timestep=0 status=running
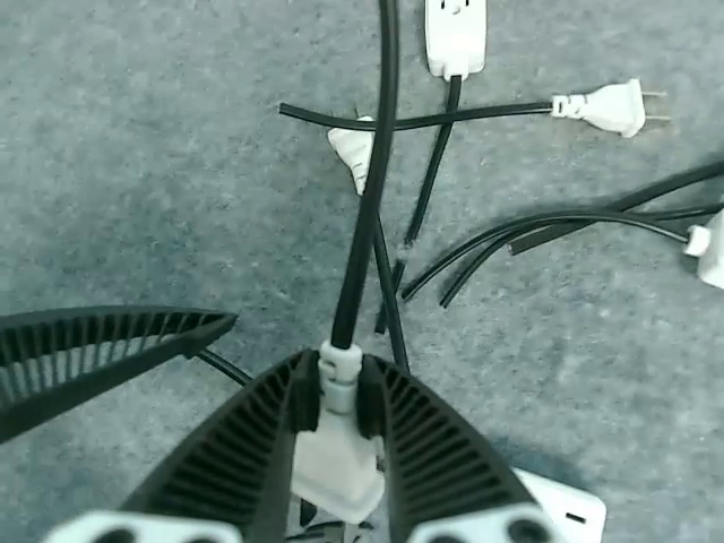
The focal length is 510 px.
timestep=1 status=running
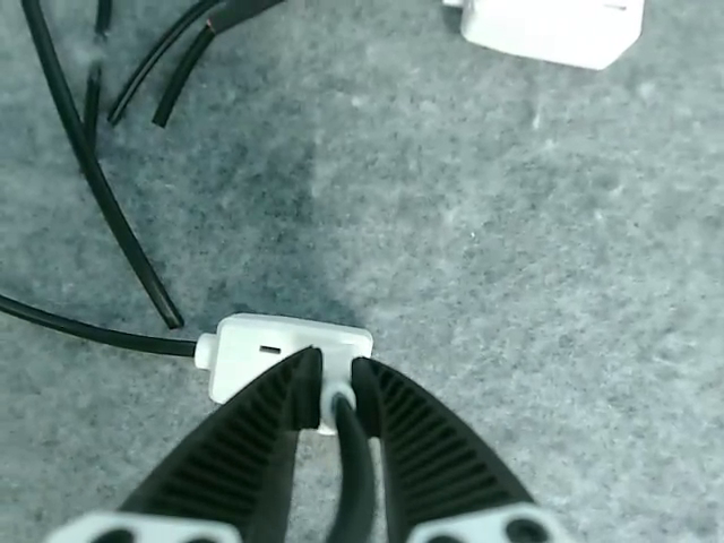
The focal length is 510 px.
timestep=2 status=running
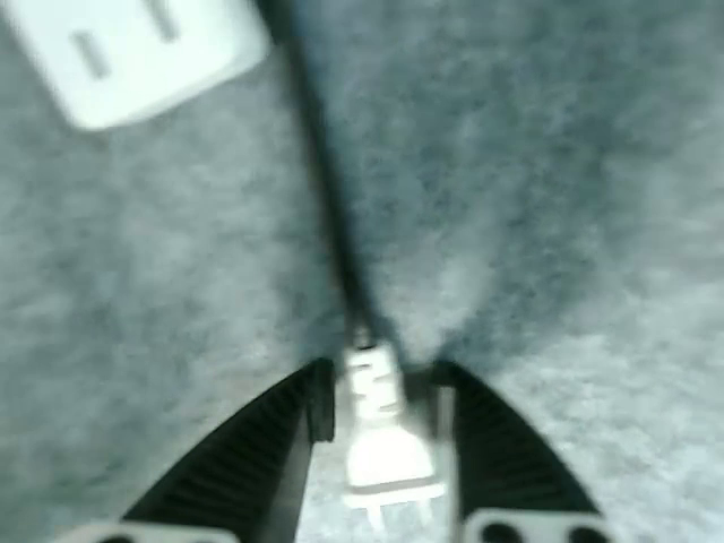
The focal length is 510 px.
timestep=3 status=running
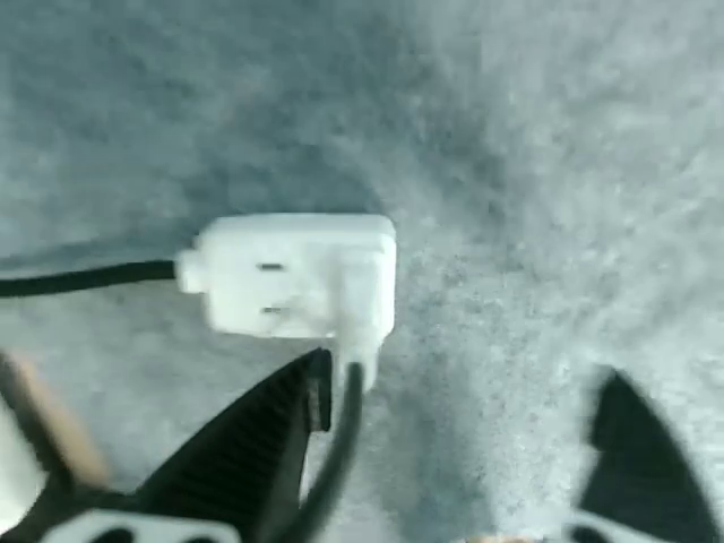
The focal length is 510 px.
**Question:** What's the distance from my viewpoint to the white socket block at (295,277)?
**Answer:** 128 millimeters

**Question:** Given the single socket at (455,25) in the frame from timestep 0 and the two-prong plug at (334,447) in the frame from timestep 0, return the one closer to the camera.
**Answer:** the two-prong plug

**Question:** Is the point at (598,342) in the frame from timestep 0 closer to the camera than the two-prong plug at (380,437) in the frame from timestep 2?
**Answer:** no

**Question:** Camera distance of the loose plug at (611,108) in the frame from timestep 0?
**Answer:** 221 millimeters

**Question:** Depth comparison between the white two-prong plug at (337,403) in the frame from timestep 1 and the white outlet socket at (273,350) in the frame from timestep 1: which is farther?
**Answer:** the white outlet socket

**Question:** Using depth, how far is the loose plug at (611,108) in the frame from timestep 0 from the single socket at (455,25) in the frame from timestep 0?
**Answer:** 83 millimeters

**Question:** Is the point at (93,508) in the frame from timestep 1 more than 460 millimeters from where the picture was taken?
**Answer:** no

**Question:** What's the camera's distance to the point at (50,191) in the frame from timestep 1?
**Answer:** 173 millimeters

